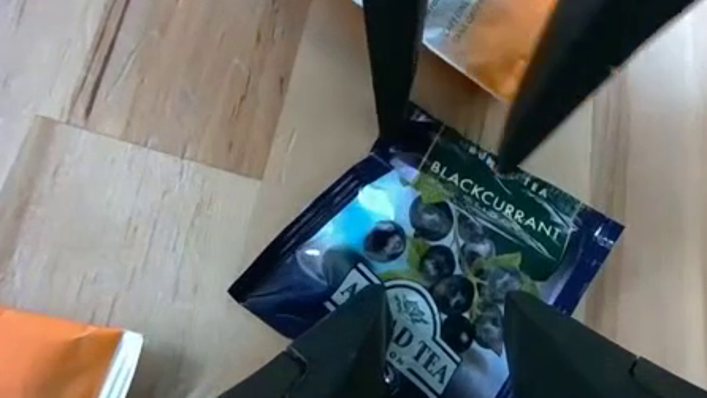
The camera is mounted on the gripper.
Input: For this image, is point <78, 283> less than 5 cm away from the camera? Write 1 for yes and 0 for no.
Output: 0
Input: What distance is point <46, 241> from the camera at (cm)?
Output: roughly 10.4 cm
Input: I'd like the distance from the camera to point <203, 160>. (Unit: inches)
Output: roughly 4.5 in
